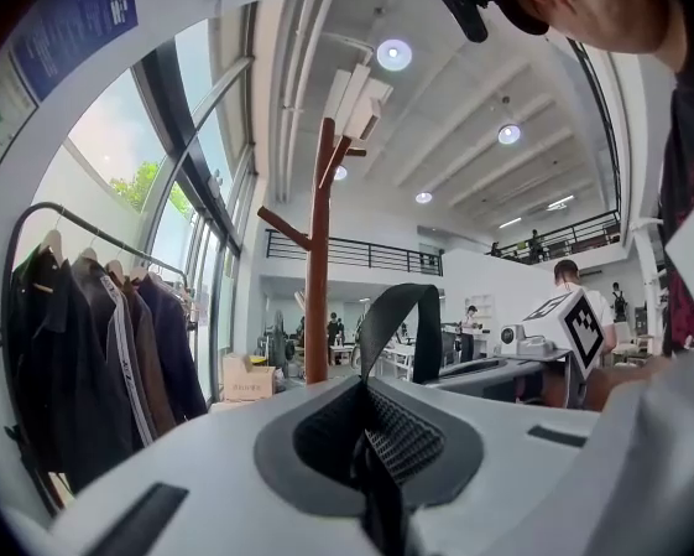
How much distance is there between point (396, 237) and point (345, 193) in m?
2.138

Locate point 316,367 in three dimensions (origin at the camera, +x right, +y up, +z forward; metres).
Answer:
(-0.043, -0.121, 0.237)

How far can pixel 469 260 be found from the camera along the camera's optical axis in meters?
5.441

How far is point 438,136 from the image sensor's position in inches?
154.02

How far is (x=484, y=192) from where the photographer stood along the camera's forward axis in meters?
5.562

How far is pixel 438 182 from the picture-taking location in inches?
217.05

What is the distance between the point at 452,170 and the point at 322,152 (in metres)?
6.485

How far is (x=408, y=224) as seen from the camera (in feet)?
20.157

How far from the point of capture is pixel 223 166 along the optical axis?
2.234 m

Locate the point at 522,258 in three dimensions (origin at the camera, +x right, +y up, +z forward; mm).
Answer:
(5947, 750, 4878)

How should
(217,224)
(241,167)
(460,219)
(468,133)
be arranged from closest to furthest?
1. (217,224)
2. (241,167)
3. (468,133)
4. (460,219)

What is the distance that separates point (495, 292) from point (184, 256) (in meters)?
6.544

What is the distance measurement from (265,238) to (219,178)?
118.43 inches

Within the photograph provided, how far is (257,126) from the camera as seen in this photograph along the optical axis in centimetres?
273.0

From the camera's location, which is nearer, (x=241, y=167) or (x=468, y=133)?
(x=241, y=167)

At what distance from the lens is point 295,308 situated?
204.18 inches

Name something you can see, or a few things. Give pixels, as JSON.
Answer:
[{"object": "black strap", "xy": [428, 334]}]

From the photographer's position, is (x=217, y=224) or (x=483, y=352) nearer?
(x=217, y=224)
